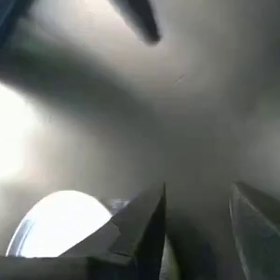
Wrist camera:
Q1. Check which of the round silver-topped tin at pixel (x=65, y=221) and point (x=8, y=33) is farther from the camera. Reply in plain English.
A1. That would be point (x=8, y=33).

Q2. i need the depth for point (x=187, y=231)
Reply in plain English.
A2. I'd estimate 122 mm.

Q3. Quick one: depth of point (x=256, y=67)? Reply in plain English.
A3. Close to 119 mm.

